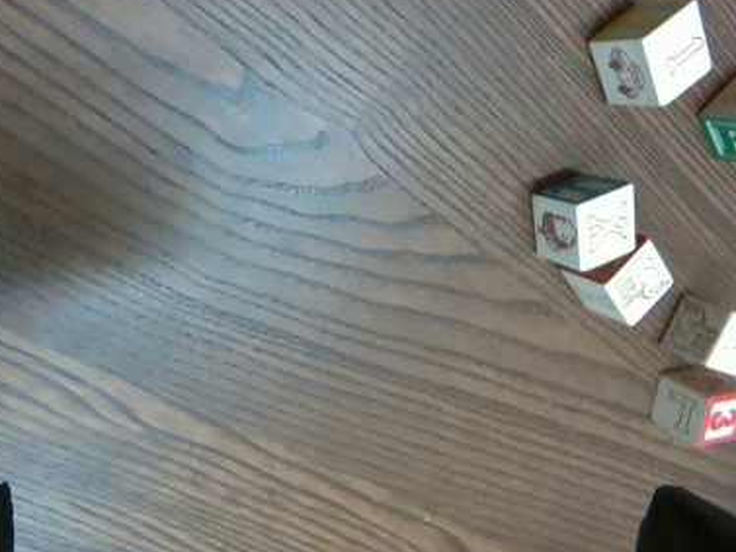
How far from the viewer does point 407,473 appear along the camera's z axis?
0.308 metres

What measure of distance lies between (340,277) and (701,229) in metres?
0.204

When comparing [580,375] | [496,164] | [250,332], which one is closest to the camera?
[250,332]

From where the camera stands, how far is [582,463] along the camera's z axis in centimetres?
36.2

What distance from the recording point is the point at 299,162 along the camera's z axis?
240 mm

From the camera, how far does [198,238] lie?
23.1 centimetres

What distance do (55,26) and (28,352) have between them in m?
0.111

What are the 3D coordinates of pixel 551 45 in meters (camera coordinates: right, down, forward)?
(0.075, -0.095, 0.275)

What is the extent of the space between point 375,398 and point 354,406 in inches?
0.42

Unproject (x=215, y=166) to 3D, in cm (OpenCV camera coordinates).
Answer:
(-5.5, -3.9, 22.6)

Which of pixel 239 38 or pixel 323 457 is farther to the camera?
pixel 323 457

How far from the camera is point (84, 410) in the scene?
0.230 meters

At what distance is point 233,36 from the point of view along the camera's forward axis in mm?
217

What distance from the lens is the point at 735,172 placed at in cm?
34.6

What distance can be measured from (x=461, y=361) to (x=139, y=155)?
17.2 centimetres

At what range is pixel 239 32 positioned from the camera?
8.56 inches

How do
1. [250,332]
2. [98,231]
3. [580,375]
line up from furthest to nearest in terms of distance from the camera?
[580,375]
[250,332]
[98,231]

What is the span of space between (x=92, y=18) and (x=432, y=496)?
259 millimetres

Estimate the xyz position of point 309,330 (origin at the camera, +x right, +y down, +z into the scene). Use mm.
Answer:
(-25, 23, 262)

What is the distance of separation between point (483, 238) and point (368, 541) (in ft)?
0.517

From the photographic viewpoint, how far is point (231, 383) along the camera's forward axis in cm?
25.3

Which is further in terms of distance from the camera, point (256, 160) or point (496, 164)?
point (496, 164)
